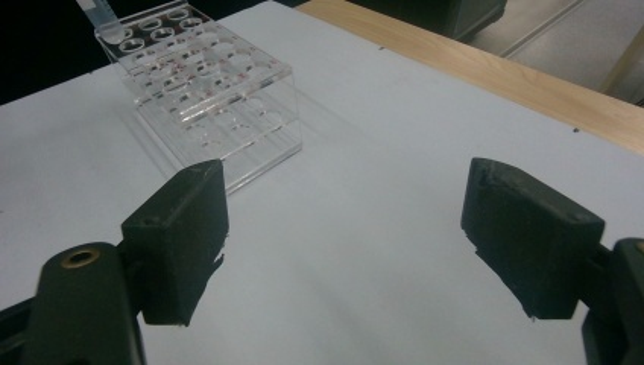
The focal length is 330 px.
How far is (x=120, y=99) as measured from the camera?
32.0 cm

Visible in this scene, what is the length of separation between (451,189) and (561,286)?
164 millimetres

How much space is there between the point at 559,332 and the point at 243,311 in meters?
0.166

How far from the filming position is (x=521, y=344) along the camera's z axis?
0.165m

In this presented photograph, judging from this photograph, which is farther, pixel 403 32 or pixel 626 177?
pixel 403 32

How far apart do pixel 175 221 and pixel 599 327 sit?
88 mm

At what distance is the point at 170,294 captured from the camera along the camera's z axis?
7.0cm

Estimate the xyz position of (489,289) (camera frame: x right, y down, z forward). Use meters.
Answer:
(0.094, 0.060, 0.184)

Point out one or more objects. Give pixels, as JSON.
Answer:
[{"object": "clear rack", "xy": [205, 99]}]

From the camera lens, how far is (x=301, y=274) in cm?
19.5

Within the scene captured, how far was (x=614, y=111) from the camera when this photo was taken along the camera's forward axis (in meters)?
0.306

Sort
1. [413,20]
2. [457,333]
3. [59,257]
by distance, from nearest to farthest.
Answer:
[59,257]
[457,333]
[413,20]

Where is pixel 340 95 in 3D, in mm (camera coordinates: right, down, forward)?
(18, -81, 308)

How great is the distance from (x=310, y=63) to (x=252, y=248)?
0.219 m

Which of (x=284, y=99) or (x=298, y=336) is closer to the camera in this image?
(x=298, y=336)

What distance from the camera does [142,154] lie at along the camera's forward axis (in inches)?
10.56

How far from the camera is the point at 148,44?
0.791 feet

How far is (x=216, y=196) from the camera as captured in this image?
9.1cm
